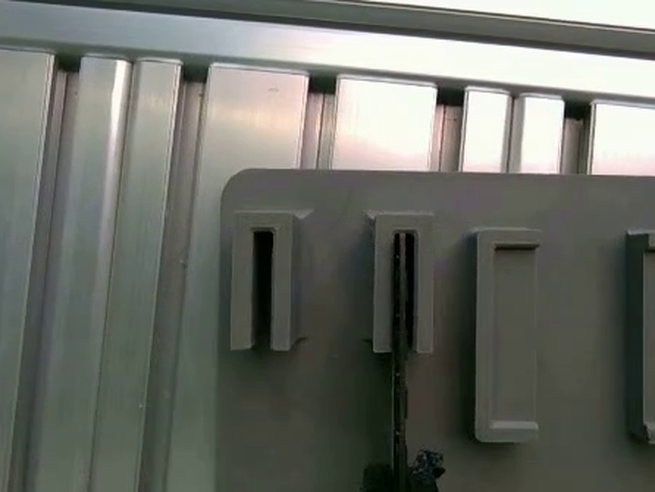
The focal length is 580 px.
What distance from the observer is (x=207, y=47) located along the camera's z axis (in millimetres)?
179

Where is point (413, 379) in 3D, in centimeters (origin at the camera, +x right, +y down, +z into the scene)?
(2.5, 3.9, 16.9)

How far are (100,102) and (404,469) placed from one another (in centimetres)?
13.9

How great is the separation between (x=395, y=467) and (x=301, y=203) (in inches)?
3.04

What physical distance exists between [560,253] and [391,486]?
8.1 cm

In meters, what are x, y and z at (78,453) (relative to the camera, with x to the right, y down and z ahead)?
(-0.075, 0.063, 0.180)

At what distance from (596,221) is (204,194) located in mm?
117

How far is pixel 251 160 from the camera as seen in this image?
0.18 meters

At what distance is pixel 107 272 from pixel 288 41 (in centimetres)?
8.9

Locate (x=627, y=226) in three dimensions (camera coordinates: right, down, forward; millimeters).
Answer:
(89, -6, 166)

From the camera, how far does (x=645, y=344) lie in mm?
158

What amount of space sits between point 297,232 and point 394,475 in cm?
6.9

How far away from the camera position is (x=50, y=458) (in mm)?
180

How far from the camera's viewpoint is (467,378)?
0.550 ft

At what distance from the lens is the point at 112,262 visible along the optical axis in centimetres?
18.0

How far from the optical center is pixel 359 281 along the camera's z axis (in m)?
0.17

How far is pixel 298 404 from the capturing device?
17.0 centimetres

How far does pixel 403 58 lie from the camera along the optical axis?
176 mm
